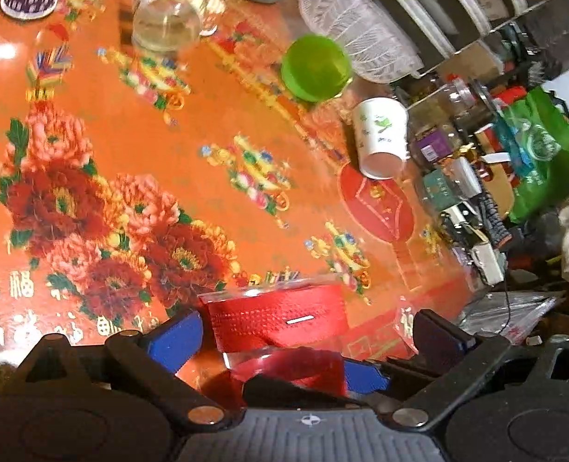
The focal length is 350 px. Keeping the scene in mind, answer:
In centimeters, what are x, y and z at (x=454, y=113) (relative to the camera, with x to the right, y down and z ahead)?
(28.5, -20.1, 50.9)

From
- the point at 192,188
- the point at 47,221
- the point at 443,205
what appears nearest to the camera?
the point at 47,221

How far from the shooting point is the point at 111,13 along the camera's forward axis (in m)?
0.22

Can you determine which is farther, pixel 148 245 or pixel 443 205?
pixel 443 205

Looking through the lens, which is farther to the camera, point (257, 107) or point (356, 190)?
point (356, 190)

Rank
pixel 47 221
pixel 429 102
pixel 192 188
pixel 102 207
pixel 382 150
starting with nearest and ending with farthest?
pixel 47 221 → pixel 102 207 → pixel 192 188 → pixel 382 150 → pixel 429 102

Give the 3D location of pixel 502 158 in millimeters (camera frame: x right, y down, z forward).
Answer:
(666, -225, 894)

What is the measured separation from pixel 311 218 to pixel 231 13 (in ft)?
0.87

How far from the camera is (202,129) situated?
0.24 metres

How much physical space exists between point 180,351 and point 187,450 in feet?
0.24

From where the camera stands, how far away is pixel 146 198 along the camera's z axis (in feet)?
0.62

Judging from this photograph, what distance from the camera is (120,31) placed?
22.0cm

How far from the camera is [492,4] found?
48.4cm

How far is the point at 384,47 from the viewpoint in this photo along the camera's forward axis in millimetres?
426

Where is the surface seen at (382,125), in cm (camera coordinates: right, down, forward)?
(10.7, -11.7, 35.8)

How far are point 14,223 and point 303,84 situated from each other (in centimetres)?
30.9

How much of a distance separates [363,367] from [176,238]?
0.423ft

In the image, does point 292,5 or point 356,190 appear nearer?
point 356,190

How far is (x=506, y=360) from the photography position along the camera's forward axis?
0.250 ft

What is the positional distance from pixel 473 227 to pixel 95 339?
2.060 ft

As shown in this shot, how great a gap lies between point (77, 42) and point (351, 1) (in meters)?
0.34

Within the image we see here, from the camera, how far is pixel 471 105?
0.49 metres

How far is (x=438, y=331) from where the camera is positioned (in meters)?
0.11
